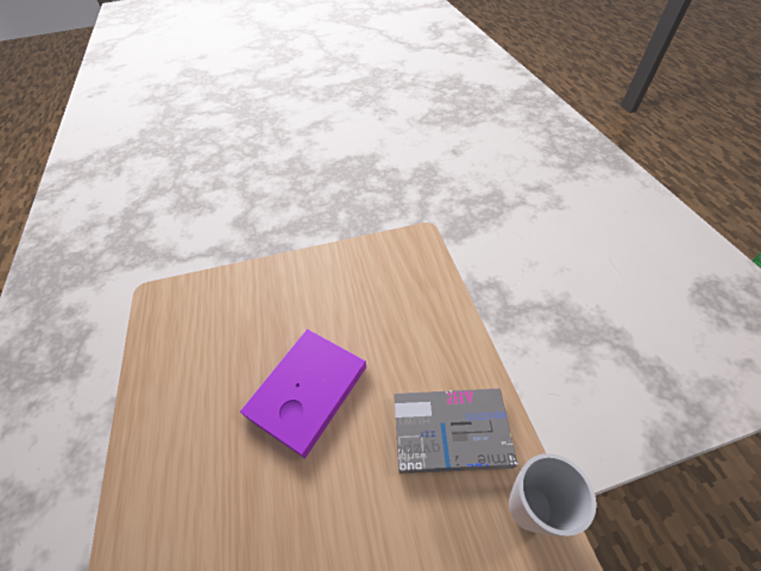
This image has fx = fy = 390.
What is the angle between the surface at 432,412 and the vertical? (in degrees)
approx. 90 degrees
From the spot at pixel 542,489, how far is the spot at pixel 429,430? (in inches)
approx. 4.5 in
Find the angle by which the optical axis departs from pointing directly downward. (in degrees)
approx. 37 degrees
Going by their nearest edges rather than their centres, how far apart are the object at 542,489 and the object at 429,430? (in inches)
approx. 0.6 in
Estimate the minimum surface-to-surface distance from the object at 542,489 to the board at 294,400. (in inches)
approx. 7.4 in
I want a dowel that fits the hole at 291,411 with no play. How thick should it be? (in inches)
approx. 1.0 in
